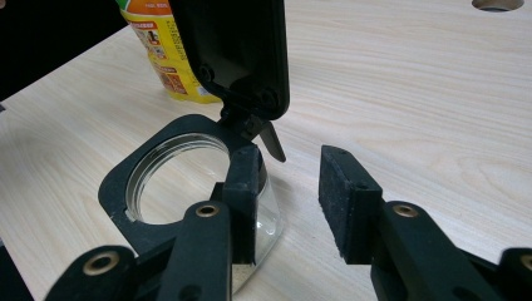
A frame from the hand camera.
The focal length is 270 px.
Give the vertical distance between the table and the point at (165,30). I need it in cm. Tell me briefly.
It's 8.8 cm up.

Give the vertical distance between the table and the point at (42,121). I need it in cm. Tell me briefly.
Its height is 0.0 cm.

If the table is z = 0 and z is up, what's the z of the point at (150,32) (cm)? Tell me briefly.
It's 8.5 cm up.

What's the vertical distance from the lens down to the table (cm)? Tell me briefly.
The camera is at 18.6 cm.

